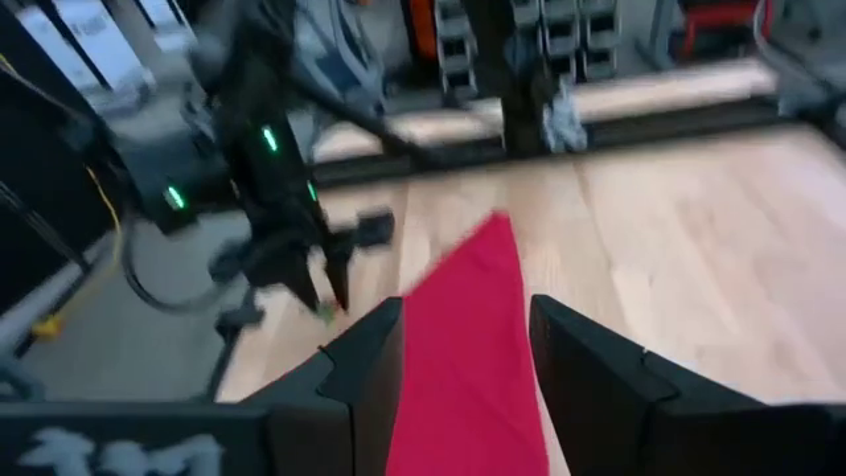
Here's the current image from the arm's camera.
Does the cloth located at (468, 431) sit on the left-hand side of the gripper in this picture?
No
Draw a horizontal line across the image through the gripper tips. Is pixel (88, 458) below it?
Yes.
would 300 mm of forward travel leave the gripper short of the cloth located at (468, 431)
No
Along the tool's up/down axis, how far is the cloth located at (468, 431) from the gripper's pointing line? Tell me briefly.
Approximately 226 mm down.
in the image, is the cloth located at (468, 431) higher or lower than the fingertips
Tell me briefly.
The cloth located at (468, 431) is lower in the image.
